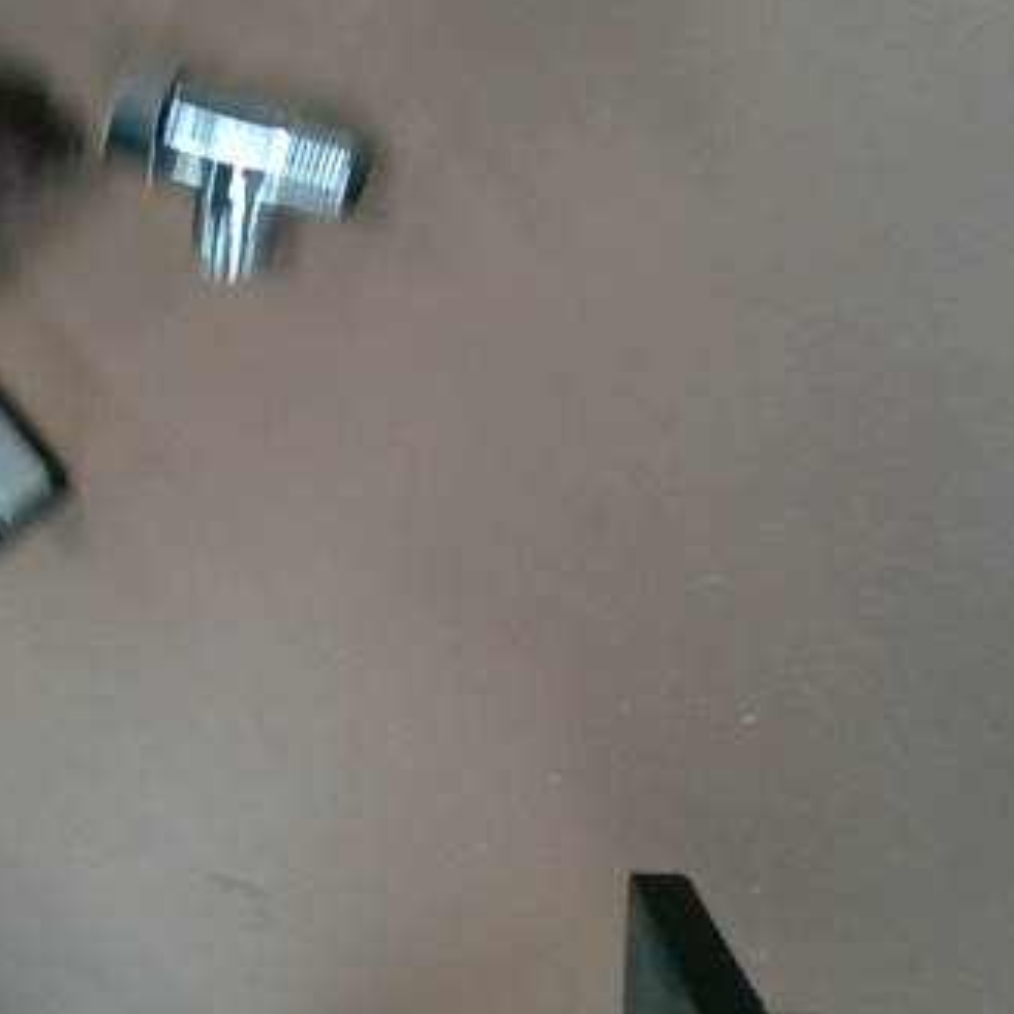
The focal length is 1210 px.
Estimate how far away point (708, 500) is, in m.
0.279
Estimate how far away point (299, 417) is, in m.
0.312
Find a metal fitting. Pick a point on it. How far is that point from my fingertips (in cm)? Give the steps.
Where the fingertips would meet: at (272, 939), depth ≈ 16.4 cm
Metal fitting: at (258, 162), depth ≈ 26.1 cm
Forward = object depth - fingertip depth = 26.1 - 16.4 = 9.7 cm
Right of the fingertips ≈ -0.9 cm
Down from the fingertips ≈ -13.2 cm
Total distance = √(forward² + right² + down²) = √(9.7² + (-0.9)² + (-13.2)²) = 16.4 cm
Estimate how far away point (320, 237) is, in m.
0.285
